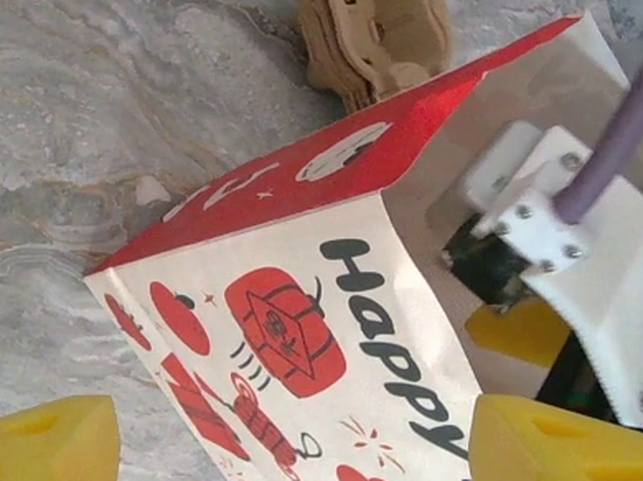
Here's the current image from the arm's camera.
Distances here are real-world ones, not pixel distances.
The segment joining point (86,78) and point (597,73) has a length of 28.6 centimeters.
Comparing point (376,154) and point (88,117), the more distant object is point (88,117).
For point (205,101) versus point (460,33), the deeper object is point (460,33).
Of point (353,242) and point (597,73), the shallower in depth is point (353,242).
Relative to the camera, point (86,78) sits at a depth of 37.1 centimeters.
